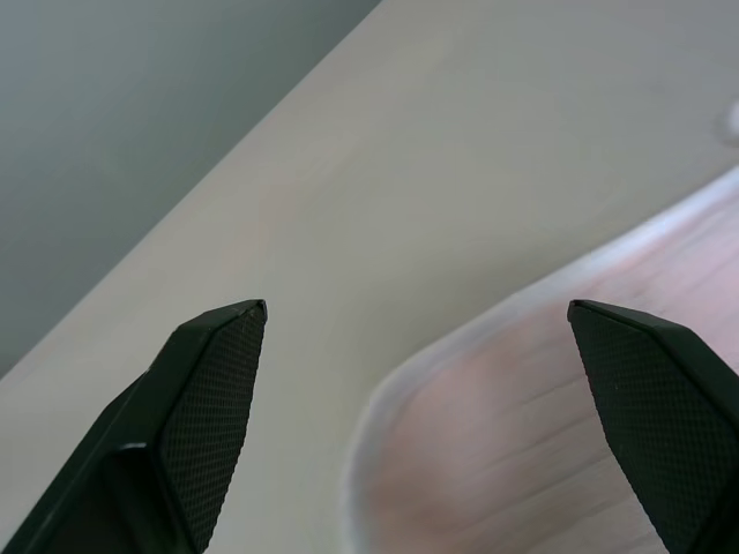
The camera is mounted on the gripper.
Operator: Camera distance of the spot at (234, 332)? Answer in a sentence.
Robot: The spot at (234, 332) has a depth from the camera of 3.3 inches.
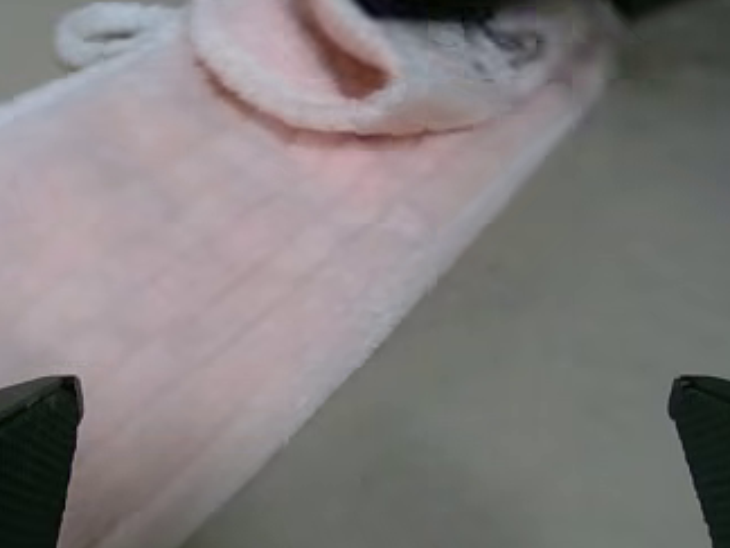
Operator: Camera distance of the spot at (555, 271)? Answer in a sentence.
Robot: The spot at (555, 271) has a depth from the camera of 8.6 inches.
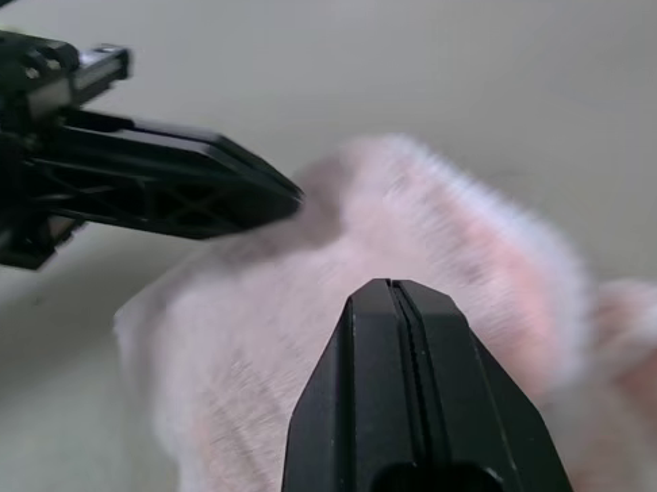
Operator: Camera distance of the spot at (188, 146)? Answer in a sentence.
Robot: The spot at (188, 146) has a depth from the camera of 6.0 inches.
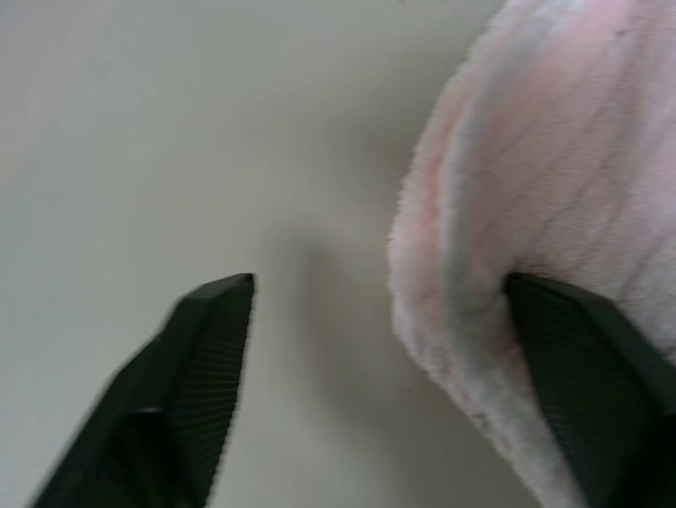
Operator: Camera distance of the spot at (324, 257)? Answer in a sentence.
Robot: The spot at (324, 257) has a depth from the camera of 5.4 inches.
